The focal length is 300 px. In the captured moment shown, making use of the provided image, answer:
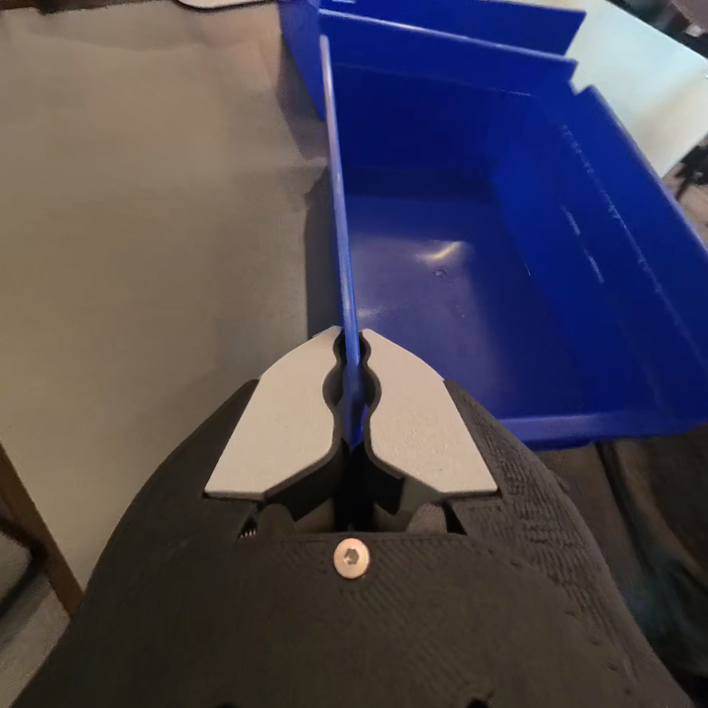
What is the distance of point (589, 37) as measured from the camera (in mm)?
558

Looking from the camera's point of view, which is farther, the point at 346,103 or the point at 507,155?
the point at 507,155

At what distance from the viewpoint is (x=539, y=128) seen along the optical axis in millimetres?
257

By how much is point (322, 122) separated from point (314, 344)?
32.3 cm

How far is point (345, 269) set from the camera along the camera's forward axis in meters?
0.130

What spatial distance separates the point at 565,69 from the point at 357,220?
0.645ft

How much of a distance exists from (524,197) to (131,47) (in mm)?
439

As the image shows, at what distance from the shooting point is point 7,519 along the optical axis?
0.163 meters

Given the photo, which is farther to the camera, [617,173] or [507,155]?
[507,155]

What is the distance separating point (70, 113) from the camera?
266mm

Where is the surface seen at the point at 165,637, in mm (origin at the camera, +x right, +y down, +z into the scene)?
(-26, 39, 41)

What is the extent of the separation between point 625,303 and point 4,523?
39.9 cm

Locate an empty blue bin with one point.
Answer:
(440,276)

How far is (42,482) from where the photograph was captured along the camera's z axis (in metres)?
0.159

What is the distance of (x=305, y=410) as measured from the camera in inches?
3.30

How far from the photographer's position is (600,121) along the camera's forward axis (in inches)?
8.39

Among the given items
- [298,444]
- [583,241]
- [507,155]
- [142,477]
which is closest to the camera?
[298,444]

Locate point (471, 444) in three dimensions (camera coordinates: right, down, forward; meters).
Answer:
(0.029, 0.022, 0.074)
